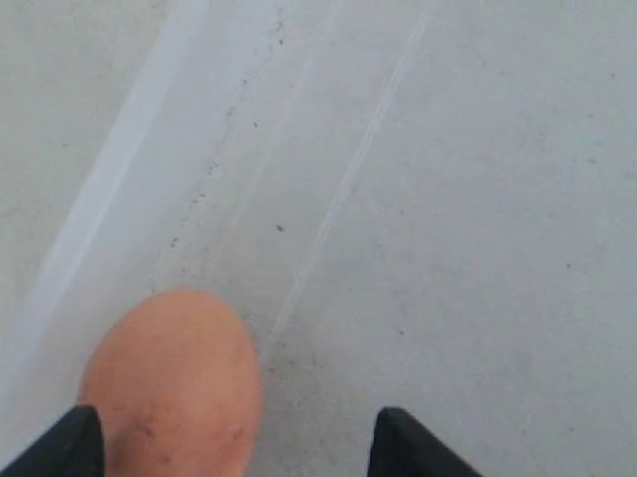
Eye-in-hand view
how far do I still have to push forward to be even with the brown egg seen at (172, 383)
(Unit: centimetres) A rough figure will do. About 2 centimetres
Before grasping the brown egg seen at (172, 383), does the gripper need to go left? Yes
